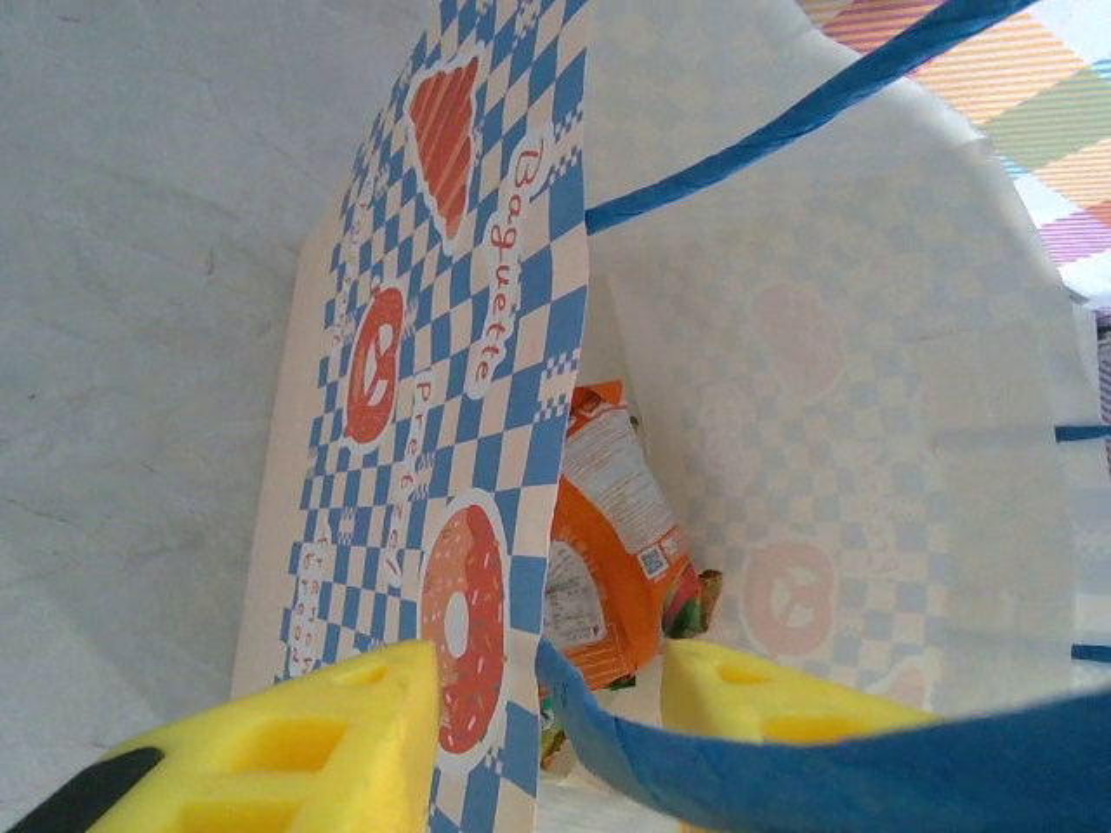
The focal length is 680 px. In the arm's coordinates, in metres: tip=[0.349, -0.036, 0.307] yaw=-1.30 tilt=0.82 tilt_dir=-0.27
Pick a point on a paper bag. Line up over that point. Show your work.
Paper bag: pixel (839, 334)
Spot straight below the gripper: (514, 666)
Error right in the picture ≈ 0.195 m
Error up in the picture ≈ 0.113 m
Picture right, in the arm's axes = (cos(yaw), sin(yaw)) = (cos(-1.30), sin(-1.30)) = (0.267, -0.964)
Picture up, in the arm's axes = (-sin(yaw), cos(yaw)) = (0.964, 0.267)
Move = error right × picture right + error up × picture up = 0.195 × (0.267, -0.964) + 0.113 × (0.964, 0.267) = (0.161, -0.158) m
Target = tip + move = (0.349, -0.036) + (0.161, -0.158) = (0.510, -0.194) m
Distance to move = √(0.161² + (-0.158)²) = 0.226 m
Lined up before the move (within 0.02 m)? 0.226 ≥ 0.02, so no
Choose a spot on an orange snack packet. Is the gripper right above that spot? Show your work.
Orange snack packet: pixel (622, 577)
Spot straight below the gripper: (514, 666)
Error right in the picture ≈ 0.132 m
Error up in the picture ≈ 0.012 m
Picture right, in the arm's axes = (cos(yaw), sin(yaw)) = (cos(-1.30), sin(-1.30)) = (0.267, -0.964)
Picture up, in the arm's axes = (-sin(yaw), cos(yaw)) = (0.964, 0.267)
Move = error right × picture right + error up × picture up = 0.132 × (0.267, -0.964) + 0.012 × (0.964, 0.267) = (0.047, -0.124) m
Target = tip + move = (0.349, -0.036) + (0.047, -0.124) = (0.396, -0.160) m
Distance to move = √(0.047² + (-0.124)²) = 0.133 m
Lined up (within 0.02 m)? 0.133 ≥ 0.02, so no
